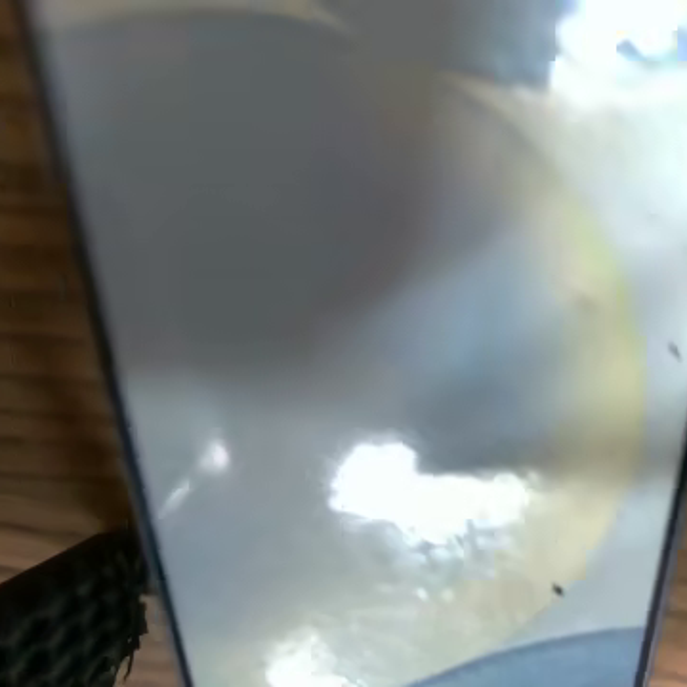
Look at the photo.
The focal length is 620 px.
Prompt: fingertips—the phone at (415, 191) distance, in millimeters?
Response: 56

